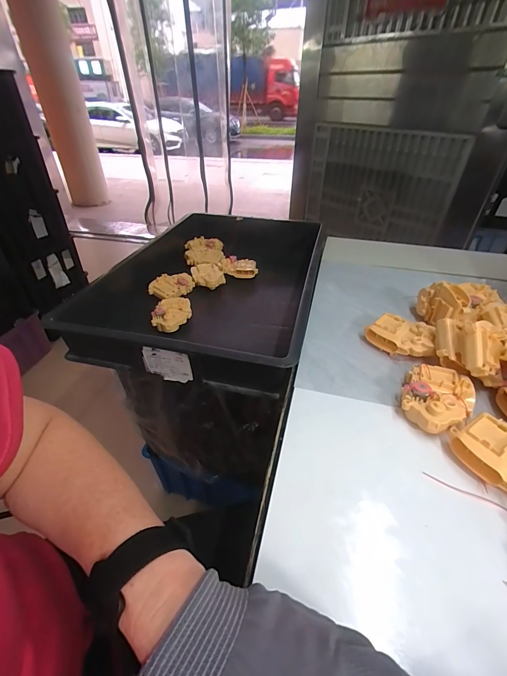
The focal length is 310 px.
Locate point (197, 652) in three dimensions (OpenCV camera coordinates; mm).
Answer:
(-28, 156, 153)

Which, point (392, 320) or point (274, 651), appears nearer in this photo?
point (274, 651)

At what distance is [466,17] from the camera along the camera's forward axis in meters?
1.188

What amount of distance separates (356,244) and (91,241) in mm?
2381

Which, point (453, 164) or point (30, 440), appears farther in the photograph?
point (453, 164)

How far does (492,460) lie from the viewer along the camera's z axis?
0.305 meters

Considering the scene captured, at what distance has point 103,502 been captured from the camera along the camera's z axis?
0.220m

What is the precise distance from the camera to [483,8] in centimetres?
113.6

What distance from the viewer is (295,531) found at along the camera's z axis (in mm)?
281

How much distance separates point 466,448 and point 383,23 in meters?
1.834

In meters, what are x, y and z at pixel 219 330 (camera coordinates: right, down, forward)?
(-0.069, -0.015, 0.622)

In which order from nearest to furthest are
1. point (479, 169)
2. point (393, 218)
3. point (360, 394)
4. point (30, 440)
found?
point (30, 440)
point (360, 394)
point (479, 169)
point (393, 218)

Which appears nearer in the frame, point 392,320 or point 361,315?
point 392,320

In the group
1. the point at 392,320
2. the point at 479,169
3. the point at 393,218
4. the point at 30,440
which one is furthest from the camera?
the point at 393,218

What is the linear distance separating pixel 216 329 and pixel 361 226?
1479 mm

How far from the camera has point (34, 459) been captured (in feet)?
0.813

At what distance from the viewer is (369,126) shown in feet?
5.150

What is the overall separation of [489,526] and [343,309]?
1.150ft

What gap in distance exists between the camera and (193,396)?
21.05 inches

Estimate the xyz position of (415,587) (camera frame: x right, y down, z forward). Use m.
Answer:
(0.131, 0.203, 0.251)

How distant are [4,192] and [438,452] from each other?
1696 mm

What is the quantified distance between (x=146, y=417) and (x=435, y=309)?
1.915ft

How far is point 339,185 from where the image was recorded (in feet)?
5.808
